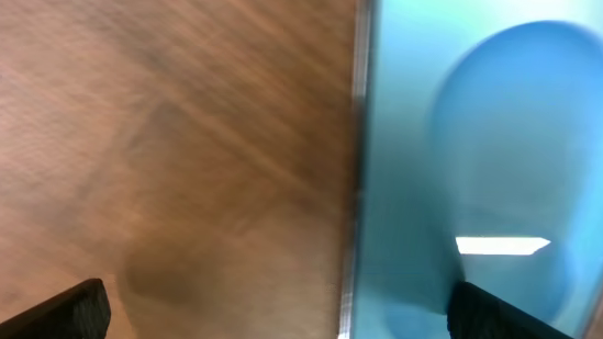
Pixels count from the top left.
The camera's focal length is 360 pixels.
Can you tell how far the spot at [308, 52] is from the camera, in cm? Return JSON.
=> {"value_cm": 8.1}
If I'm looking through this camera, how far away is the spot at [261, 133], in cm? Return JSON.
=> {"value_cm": 8.7}
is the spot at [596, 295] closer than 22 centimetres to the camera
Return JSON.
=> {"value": true}
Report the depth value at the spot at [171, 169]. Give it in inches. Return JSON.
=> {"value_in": 3.5}
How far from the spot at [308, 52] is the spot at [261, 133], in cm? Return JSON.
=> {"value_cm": 2.2}
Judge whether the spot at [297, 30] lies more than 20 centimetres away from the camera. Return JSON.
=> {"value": false}
